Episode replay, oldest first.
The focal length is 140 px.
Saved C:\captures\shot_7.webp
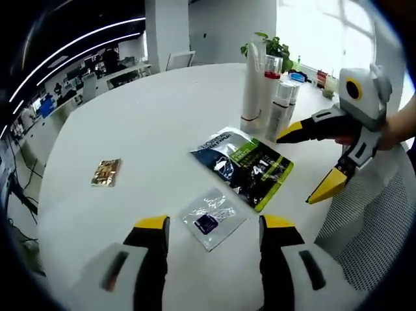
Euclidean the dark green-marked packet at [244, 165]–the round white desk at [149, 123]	255 millimetres
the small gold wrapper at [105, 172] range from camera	206 millimetres
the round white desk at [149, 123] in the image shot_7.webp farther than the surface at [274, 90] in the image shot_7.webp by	85 millimetres
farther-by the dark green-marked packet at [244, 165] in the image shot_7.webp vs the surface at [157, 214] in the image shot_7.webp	57 millimetres
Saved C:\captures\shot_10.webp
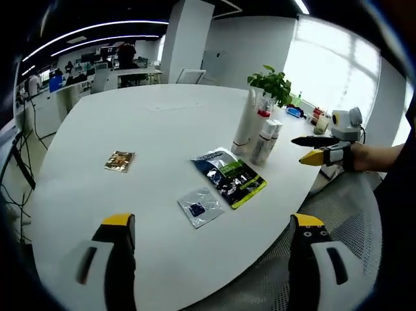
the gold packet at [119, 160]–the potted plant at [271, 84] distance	1014 millimetres
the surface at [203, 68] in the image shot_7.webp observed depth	924 millimetres
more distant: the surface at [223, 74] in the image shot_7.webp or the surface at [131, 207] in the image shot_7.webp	the surface at [223, 74] in the image shot_7.webp
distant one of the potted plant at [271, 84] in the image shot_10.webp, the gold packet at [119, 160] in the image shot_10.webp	the potted plant
